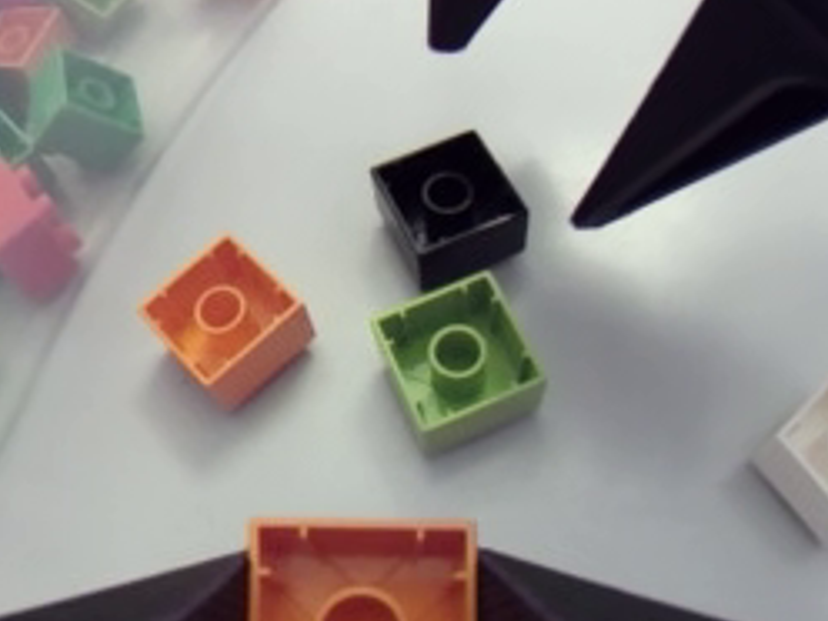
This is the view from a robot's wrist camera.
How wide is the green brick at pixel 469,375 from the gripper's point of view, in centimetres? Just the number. 3.2
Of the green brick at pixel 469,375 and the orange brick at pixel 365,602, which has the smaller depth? orange brick
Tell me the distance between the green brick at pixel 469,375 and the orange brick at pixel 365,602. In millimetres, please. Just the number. 82
